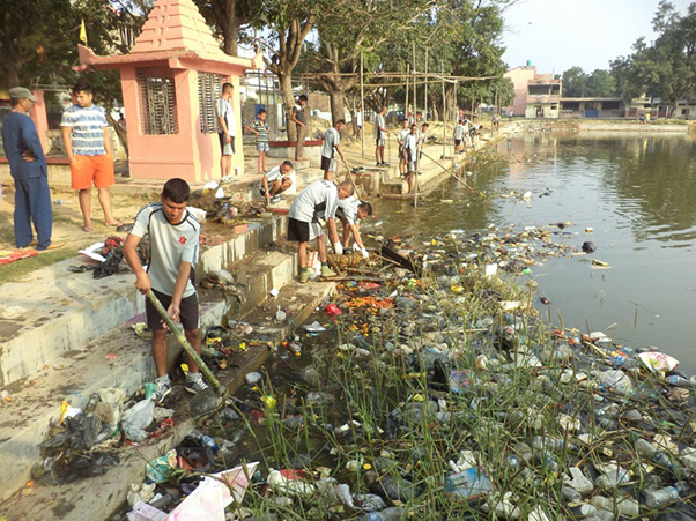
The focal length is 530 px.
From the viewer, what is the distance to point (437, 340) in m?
5.02

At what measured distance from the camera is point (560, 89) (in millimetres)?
70062

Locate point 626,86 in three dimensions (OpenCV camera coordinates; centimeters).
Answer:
(3324, -2087, 6350)

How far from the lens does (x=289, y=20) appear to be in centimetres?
1137

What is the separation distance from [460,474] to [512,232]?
7.06m

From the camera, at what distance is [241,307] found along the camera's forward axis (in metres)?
5.29

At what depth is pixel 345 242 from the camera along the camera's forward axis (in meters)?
7.37

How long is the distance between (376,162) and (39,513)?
13.9 m

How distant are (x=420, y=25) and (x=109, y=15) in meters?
9.08

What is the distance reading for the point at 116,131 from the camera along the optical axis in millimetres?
13820

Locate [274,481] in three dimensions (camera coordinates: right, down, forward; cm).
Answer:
(-41, 123, 297)

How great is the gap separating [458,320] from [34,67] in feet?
44.5

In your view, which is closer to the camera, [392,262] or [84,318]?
[84,318]

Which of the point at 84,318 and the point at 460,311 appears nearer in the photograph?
the point at 84,318

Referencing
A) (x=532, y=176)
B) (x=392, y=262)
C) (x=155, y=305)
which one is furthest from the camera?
(x=532, y=176)

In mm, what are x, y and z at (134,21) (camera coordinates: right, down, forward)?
(-5437, -6100, 13539)

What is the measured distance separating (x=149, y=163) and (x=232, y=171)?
56.5 inches

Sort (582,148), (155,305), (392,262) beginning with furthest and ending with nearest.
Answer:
(582,148) → (392,262) → (155,305)

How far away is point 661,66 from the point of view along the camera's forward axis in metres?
54.1

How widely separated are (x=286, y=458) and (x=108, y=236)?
393cm

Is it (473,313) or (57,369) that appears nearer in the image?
(57,369)

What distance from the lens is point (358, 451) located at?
3.23 metres

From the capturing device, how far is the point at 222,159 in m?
8.90
